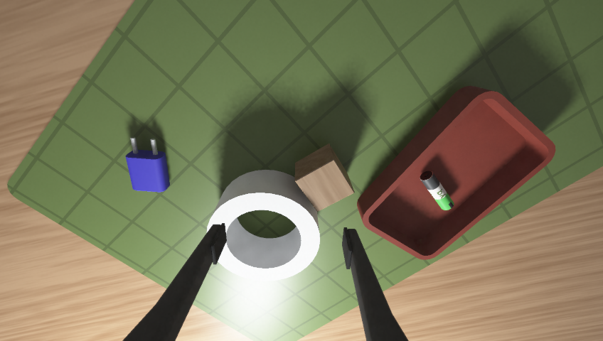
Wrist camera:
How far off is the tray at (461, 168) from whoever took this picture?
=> 28.1 centimeters
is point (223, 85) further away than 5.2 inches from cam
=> Yep
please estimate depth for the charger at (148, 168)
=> 25.8 centimeters
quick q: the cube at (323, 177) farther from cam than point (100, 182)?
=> Nope
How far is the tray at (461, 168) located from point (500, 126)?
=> 5.4 centimeters
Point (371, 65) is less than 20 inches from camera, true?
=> Yep
